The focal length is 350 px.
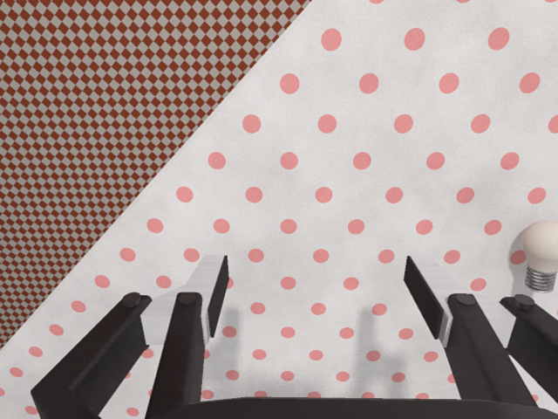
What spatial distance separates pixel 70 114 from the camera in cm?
81.0

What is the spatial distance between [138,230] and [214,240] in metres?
0.039

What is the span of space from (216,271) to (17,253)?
109.5cm

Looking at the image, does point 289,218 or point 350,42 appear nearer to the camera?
point 350,42

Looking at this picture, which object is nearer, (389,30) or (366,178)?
(389,30)

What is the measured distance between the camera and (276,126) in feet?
0.518

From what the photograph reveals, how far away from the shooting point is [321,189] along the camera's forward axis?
16.9cm

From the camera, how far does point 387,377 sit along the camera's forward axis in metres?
0.215

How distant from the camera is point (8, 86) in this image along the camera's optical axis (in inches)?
31.06

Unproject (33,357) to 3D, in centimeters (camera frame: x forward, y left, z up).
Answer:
(21.4, 14.9, -9.0)

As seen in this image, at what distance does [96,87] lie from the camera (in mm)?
786

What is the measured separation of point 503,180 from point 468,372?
118 millimetres

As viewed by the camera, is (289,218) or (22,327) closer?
(289,218)

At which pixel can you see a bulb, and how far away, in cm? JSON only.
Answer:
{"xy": [540, 255], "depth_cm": 16.1}

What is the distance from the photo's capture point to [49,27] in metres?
0.741

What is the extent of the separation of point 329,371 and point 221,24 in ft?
2.373

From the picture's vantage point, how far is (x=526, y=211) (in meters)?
0.171

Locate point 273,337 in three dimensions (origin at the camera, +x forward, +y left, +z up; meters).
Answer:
(0.205, 0.003, -0.074)
